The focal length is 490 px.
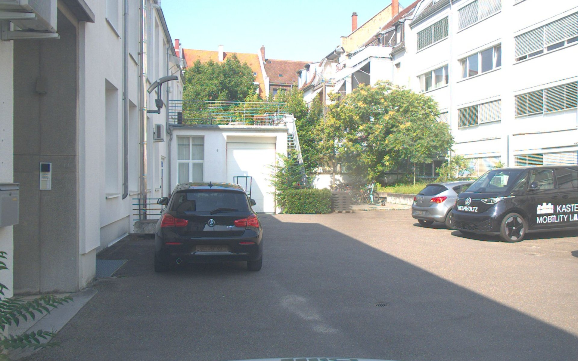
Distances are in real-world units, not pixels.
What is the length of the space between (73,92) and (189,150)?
1765cm

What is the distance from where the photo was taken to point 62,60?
6.23 m

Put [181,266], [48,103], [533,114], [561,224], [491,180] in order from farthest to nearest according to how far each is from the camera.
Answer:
[533,114] → [491,180] → [561,224] → [181,266] → [48,103]

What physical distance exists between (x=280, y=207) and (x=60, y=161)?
58.2 ft

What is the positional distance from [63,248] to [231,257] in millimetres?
2357

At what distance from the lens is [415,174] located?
32389 mm

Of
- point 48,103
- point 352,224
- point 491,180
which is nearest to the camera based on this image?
point 48,103

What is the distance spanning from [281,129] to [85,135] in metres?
17.3

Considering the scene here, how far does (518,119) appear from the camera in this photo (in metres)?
26.5

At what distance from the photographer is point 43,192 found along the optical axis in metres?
6.20

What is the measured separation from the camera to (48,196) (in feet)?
20.2

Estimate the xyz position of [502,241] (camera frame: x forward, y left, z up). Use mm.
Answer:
(12439, -5353, -1567)

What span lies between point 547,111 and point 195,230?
2579cm

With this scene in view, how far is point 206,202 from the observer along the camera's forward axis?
297 inches

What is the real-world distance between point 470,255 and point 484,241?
2.73 metres

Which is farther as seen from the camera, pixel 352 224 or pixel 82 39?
pixel 352 224

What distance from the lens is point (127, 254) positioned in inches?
382

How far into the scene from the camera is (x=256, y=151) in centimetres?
2434

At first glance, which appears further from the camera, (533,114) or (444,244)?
(533,114)

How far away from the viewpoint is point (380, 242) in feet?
39.4

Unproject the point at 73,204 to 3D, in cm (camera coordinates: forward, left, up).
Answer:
(634, 288, -33)

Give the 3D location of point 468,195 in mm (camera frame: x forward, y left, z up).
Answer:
(13304, -4779, -465)

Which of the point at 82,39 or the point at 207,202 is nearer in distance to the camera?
the point at 82,39
